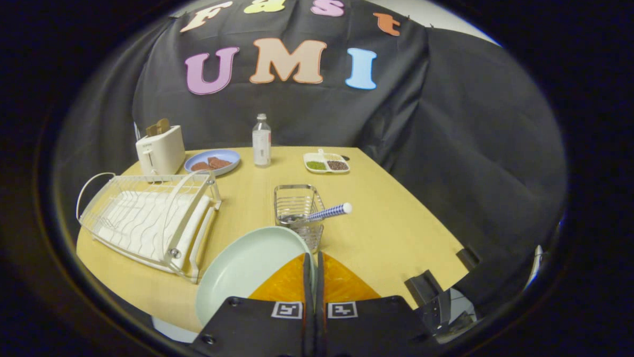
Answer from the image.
Between the spot at pixel x=402, y=152 and the spot at pixel x=234, y=66, the greater distance from the camera belongs to the spot at pixel x=402, y=152.
The spot at pixel x=346, y=126 is at a depth of 89 cm.
Measured from the camera, the closer of the spot at pixel x=422, y=279 and the spot at pixel x=238, y=74 is the spot at pixel x=422, y=279.
The camera is separated from the spot at pixel x=290, y=133 by 88 cm.
